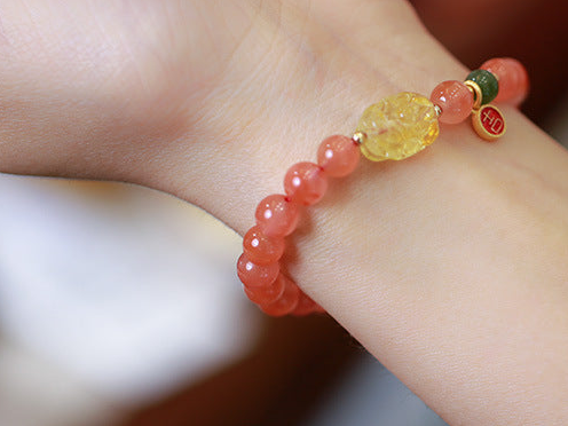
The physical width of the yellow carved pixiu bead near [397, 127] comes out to 1.1 centimetres.
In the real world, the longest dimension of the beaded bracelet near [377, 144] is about 6.0 centimetres.
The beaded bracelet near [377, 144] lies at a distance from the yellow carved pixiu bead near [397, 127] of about 0.5 centimetres.
